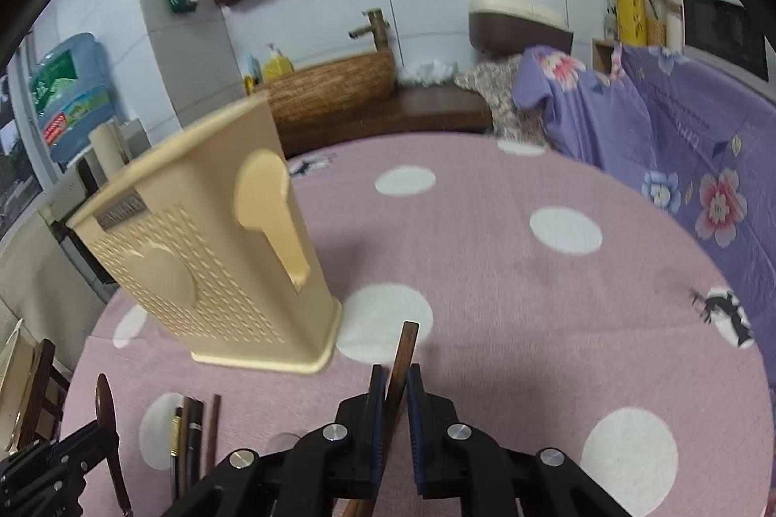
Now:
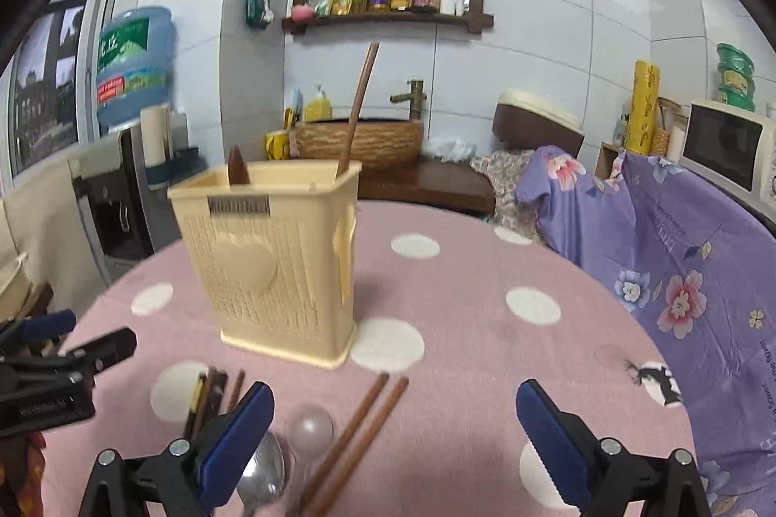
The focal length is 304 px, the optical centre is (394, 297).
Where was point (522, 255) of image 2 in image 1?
[538, 168]
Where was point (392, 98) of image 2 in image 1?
[351, 34]
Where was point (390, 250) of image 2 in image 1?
[374, 193]
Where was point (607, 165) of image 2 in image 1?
[604, 62]
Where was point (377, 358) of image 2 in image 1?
[371, 346]
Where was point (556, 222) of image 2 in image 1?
[565, 126]
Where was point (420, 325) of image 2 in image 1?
[424, 284]
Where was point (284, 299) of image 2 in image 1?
[221, 306]
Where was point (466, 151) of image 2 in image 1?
[447, 70]
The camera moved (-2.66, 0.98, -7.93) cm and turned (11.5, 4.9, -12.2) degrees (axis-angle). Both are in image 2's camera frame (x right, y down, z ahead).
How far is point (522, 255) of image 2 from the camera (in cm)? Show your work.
Same point in image 1: (538, 168)
Lens distortion: too large to triangulate
Depth ≈ 43.4 cm
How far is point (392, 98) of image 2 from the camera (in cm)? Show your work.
Same point in image 1: (351, 34)
Lens distortion: too large to triangulate
Depth ≈ 82.9 cm
